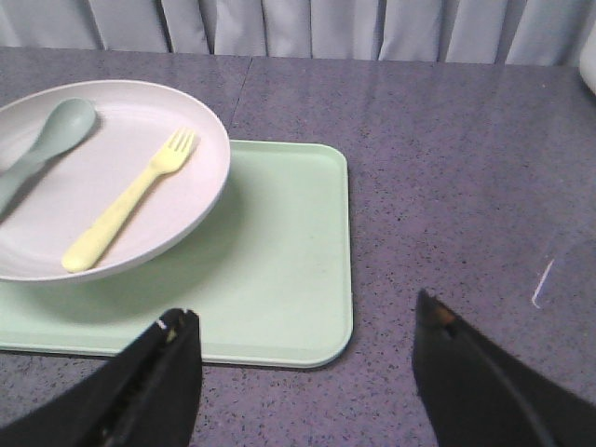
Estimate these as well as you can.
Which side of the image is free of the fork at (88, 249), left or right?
right
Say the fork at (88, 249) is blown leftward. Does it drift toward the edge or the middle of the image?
the edge
